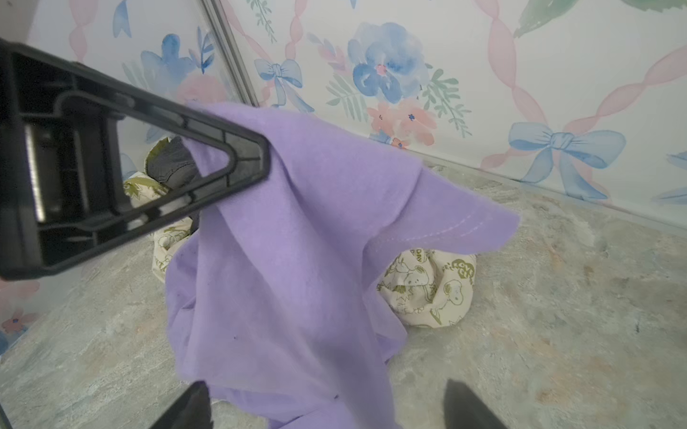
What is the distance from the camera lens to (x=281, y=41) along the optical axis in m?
0.66

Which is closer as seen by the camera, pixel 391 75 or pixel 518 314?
pixel 518 314

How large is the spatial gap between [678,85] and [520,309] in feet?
0.99

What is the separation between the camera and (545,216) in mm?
514

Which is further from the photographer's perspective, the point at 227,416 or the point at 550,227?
the point at 550,227

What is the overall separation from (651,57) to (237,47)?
28.79 inches

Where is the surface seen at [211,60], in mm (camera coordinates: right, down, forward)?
(-310, -337, 734)

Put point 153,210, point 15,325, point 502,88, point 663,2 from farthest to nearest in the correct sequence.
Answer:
point 15,325, point 502,88, point 663,2, point 153,210

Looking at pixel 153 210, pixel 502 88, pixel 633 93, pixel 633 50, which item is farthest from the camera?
pixel 502 88

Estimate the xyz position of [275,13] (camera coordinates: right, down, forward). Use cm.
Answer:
(-13.5, -37.1, 62.5)

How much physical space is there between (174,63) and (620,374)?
0.87 m

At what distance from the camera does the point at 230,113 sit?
12.6 cm

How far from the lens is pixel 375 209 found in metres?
0.13

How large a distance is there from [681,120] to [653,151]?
0.05m

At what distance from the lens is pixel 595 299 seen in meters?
0.43

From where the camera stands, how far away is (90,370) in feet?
1.54

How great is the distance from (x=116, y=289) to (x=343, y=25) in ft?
1.95

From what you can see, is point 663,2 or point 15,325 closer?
point 663,2

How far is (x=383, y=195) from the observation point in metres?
0.13

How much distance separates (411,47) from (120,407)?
669 mm

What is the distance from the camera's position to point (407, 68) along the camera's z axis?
0.56m

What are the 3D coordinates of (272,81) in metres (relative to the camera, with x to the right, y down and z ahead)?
(-0.173, -0.299, 0.761)

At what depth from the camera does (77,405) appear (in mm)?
440
